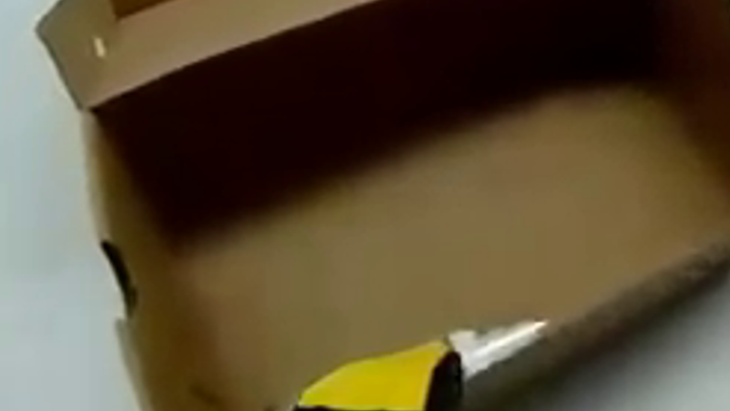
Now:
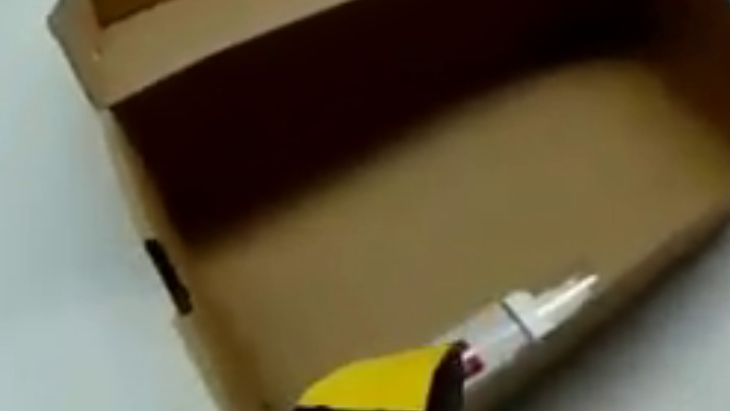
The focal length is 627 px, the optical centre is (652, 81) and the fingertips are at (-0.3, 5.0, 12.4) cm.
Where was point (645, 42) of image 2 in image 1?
[659, 70]
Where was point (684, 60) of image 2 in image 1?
[696, 92]
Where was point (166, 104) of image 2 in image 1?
[157, 106]
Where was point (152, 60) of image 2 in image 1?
[146, 61]
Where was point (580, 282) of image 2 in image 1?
[530, 325]
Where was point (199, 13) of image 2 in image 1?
[208, 12]
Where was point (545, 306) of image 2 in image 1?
[490, 344]
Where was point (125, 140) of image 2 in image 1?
[104, 141]
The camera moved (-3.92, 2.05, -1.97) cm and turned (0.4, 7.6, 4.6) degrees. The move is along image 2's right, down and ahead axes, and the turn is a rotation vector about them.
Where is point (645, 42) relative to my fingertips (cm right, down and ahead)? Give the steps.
Same point in image 1: (659, 70)
Lens distortion: small
Without the rotation = (659, 70) rotated by (-0.4, -7.6, -4.6) degrees = (575, 77)
Parallax in x = 575 - 645 = -70 px
Pixels from centre = 575 - 652 = -77 px
Depth = (focal length · move right - pixels from centre · move ahead) / parallax = (627 · (-3.92) - (-77) · (-1.97)) / (-70) = (-2457.84 - 151.69) / (-70) = -2609.53 / (-70) = 37.3 cm
Right of the camera = (x - centre x) · depth / focal length = (645 - 652) · 37.3 / 627 = -0.4 cm
Down from the camera = (y - centre y) · depth / focal length = (42 - 81) · 37.3 / 627 = -2.3 cm
From the fingertips = (right, down, depth) - fingertips = (-0.4, -2.3, 37.3) - (-0.3, 5.0, 12.4) = (-0.1, -7.3, 24.9) cm
Between the fingers? no
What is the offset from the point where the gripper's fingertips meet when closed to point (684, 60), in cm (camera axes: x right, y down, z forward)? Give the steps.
Same point in image 1: (696, 92)
Lens distortion: small
Without the rotation = (696, 92) rotated by (-0.4, -7.6, -4.6) degrees = (614, 96)
Parallax in x = 614 - 684 = -70 px
Pixels from centre = 614 - 652 = -38 px
Depth = (focal length · move right - pixels from centre · move ahead) / parallax = (627 · (-3.92) - (-38) · (-1.97)) / (-70) = (-2457.84 - 74.86) / (-70) = -2532.7 / (-70) = 36.2 cm
Right of the camera = (x - centre x) · depth / focal length = (684 - 652) · 36.2 / 627 = 1.8 cm
Down from the camera = (y - centre y) · depth / focal length = (60 - 81) · 36.2 / 627 = -1.2 cm
From the fingertips = (right, down, depth) - fingertips = (1.8, -1.2, 36.2) - (-0.3, 5.0, 12.4) = (2.1, -6.2, 23.8) cm
Between the fingers? no
